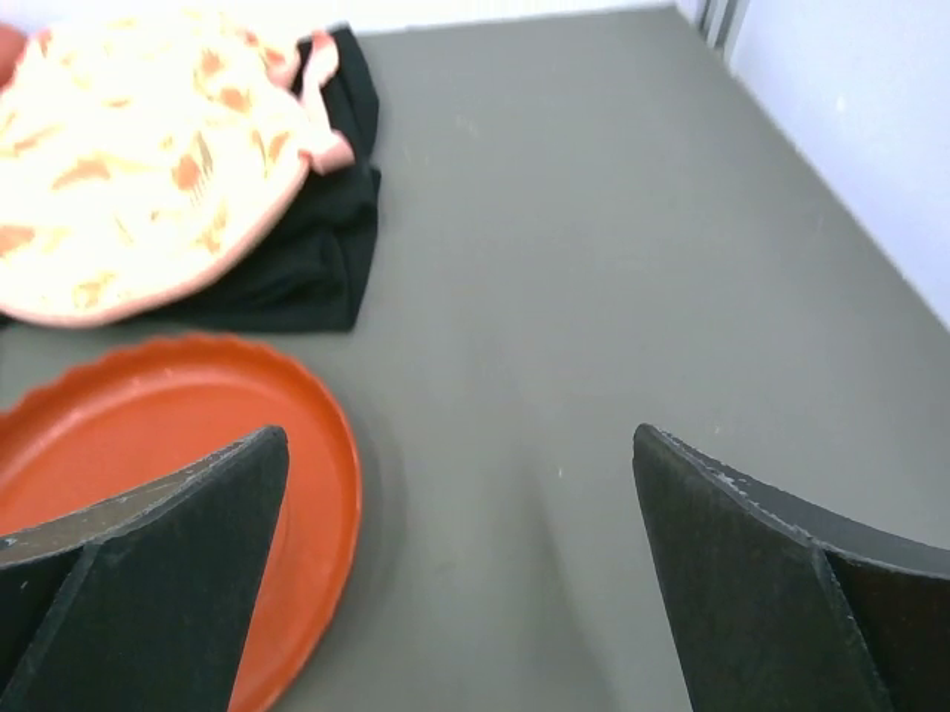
Suppose the image is mirrored across its vertical midline. Is the red plate seen at <126, 419> then right or left of centre?
(a) left
(b) right
(b) right
Looking at this photo directly, which side of the picture is the red plate seen at <126, 419> on, right or left?
(a) left
(b) right
(a) left
